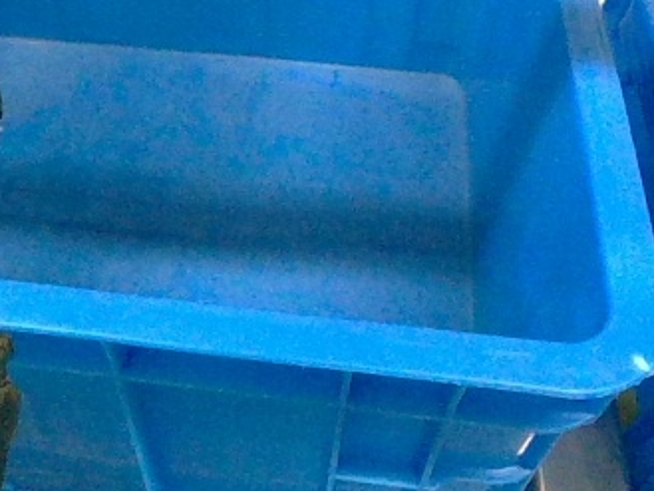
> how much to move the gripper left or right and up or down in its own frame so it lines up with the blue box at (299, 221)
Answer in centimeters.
right: 0.2; down: 16.0
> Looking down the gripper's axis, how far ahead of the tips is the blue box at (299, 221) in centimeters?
30.2
